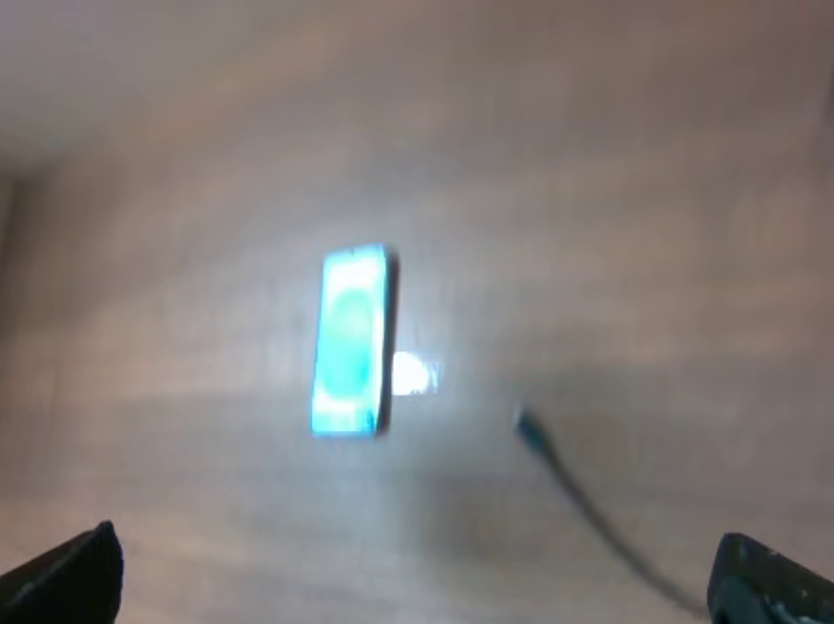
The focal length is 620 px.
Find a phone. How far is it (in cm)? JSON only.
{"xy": [352, 375], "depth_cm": 47.8}
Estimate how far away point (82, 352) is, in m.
0.718
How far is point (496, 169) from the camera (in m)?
0.447
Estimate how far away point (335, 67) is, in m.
0.570
